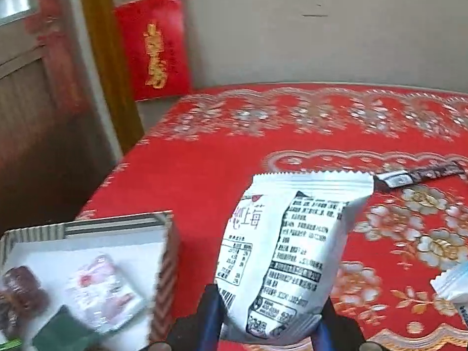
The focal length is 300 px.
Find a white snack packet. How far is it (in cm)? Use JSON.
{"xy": [285, 236], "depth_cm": 10.3}
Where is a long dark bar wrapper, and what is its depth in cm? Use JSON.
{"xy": [398, 178], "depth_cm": 32.2}
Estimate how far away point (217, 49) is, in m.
0.61
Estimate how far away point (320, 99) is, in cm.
54.5
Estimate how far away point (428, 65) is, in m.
0.57
